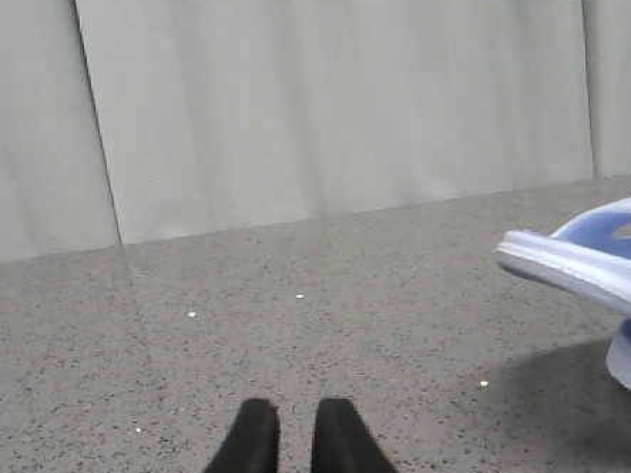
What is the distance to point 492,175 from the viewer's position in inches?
25.38

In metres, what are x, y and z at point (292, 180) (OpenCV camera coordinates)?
(-0.021, -0.051, 0.640)

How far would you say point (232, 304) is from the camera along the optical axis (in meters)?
0.47

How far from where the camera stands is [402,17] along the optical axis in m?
0.60

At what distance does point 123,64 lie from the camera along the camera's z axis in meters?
0.60

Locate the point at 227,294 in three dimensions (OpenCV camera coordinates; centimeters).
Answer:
(-6.2, 4.1, 49.3)

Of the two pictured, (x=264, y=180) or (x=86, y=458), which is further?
(x=264, y=180)

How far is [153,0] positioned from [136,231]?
0.20m

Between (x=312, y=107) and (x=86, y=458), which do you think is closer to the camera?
(x=86, y=458)

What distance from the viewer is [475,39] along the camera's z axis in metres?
0.61

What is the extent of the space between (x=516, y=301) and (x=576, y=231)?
129 millimetres

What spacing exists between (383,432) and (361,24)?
1.316 ft

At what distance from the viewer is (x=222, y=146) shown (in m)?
0.63

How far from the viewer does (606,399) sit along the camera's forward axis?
0.31m

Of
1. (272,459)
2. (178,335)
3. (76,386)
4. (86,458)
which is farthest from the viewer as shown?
(178,335)

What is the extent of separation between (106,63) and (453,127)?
307 mm

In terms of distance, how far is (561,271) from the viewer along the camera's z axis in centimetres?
24.2

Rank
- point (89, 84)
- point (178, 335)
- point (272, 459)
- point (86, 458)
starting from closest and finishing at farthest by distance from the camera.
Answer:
point (272, 459) → point (86, 458) → point (178, 335) → point (89, 84)

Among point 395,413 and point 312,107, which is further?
point 312,107

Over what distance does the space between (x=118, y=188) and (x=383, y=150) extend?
0.792 ft

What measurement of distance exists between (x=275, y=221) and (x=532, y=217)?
22.5 centimetres

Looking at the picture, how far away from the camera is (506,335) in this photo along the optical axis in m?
0.38

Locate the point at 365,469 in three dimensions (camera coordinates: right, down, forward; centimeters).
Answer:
(0.6, 3.0, 8.9)
